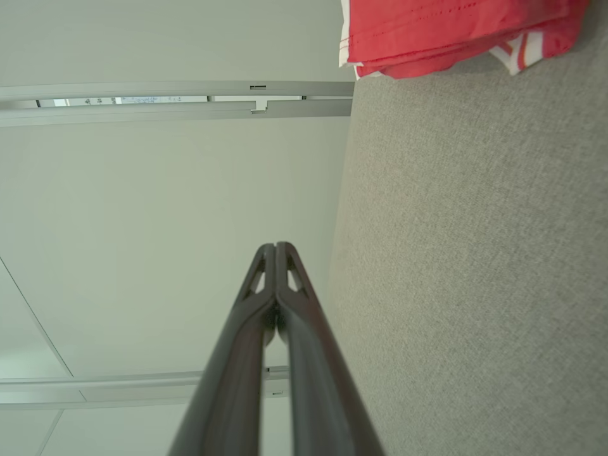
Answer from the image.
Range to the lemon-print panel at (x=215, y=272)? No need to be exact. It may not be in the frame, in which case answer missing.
missing
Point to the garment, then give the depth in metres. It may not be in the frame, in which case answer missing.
(x=456, y=31), 0.14 meters
